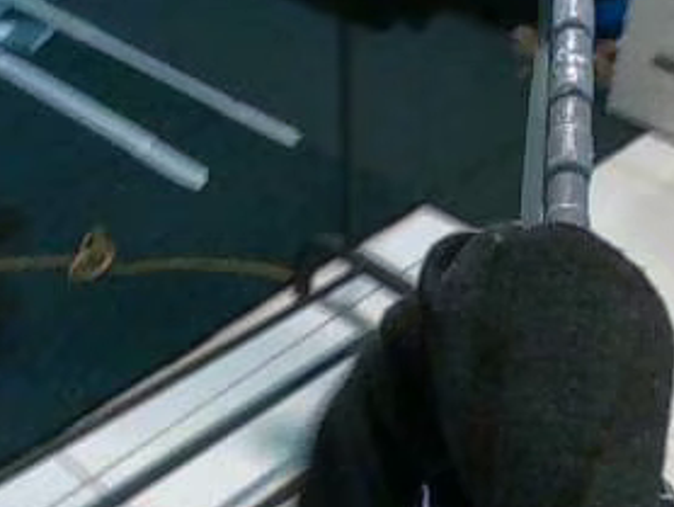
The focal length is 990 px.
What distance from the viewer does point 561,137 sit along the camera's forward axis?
0.11 metres

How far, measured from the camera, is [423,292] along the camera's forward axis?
0.10 metres

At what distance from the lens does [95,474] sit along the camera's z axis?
118.9cm

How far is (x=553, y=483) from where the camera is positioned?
74 mm

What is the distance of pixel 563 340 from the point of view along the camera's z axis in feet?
0.26

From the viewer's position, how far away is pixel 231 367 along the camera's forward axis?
1.33 m

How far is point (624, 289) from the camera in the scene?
3.18 inches

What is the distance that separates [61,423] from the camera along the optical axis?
1254 millimetres

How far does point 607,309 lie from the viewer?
79mm

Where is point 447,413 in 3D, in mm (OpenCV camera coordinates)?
(10, 14, 86)

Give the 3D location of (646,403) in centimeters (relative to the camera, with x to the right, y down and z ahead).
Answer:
(2.5, 1.2, 7.6)
